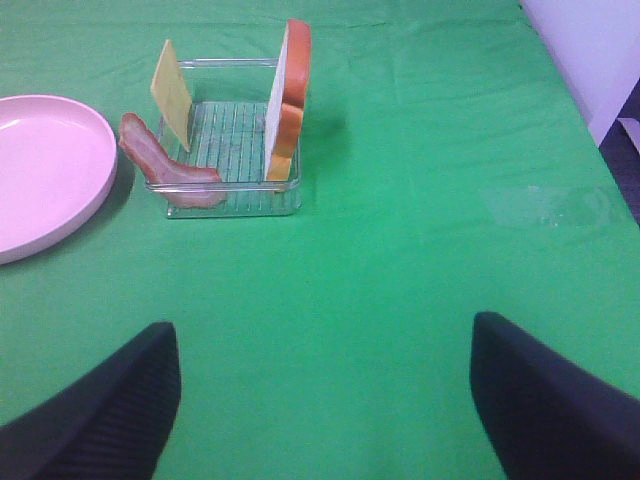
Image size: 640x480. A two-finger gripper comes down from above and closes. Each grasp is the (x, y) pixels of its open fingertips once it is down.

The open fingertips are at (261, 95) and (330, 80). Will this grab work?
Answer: Yes

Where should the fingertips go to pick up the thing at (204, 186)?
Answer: [[210, 166], [257, 221]]

